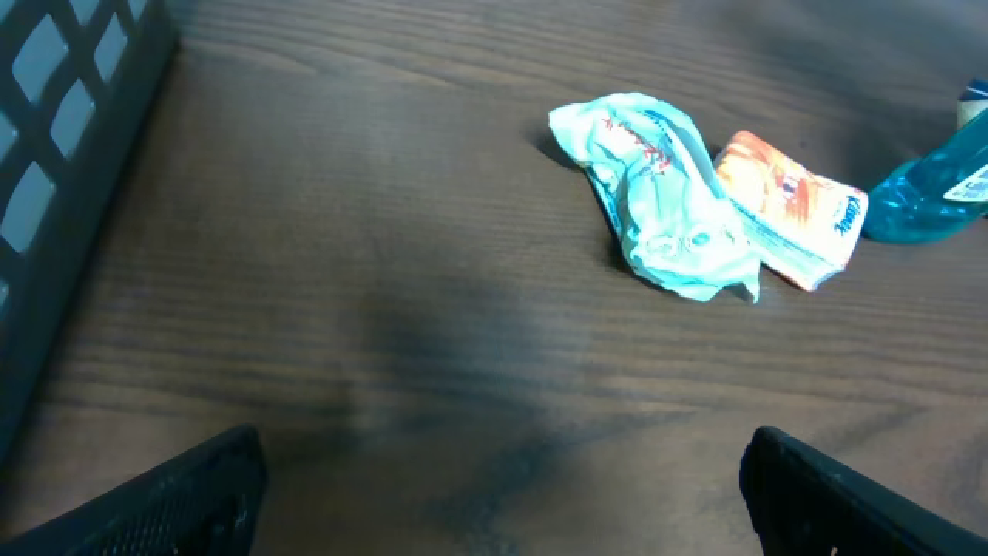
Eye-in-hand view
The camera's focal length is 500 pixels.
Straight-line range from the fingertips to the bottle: 27 centimetres.
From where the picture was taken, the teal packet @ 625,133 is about 23 centimetres away.
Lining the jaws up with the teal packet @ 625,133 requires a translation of 6 centimetres right and 3 centimetres up.
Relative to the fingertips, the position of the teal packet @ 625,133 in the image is higher.
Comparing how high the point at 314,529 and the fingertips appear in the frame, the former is lower.
